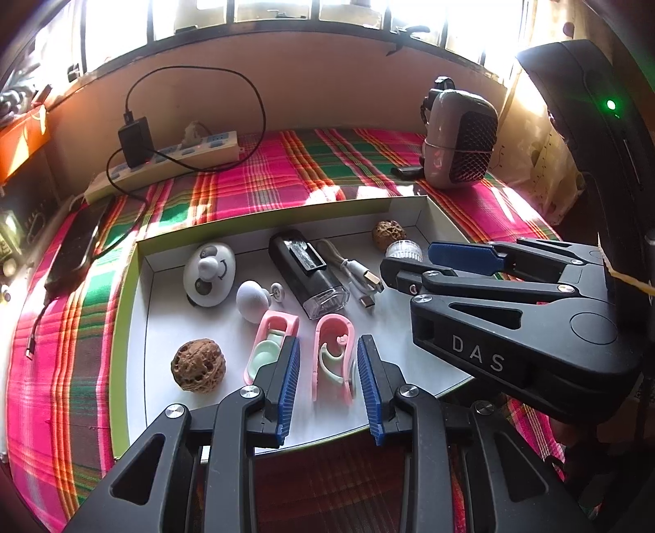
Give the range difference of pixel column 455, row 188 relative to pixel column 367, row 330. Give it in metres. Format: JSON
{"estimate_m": 0.128}
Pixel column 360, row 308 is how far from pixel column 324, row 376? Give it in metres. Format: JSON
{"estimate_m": 0.054}
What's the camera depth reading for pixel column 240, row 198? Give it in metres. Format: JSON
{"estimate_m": 0.241}
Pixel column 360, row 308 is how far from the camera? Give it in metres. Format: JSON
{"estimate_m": 0.165}
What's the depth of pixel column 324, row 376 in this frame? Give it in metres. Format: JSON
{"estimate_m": 0.129}
